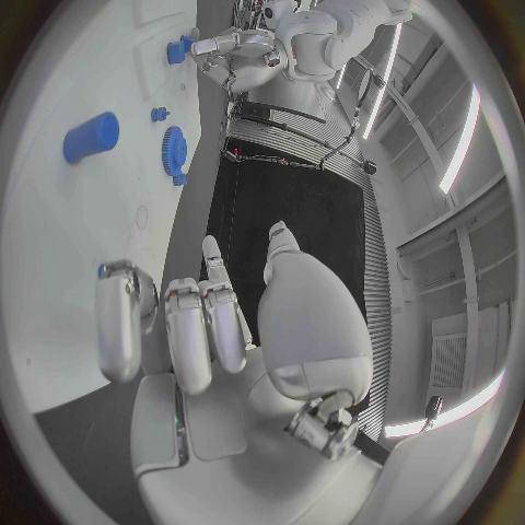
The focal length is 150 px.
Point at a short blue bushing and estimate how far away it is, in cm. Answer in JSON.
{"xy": [174, 144], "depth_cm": 16.5}
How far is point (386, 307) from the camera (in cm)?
124.0
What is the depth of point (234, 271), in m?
0.882
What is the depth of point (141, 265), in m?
0.150
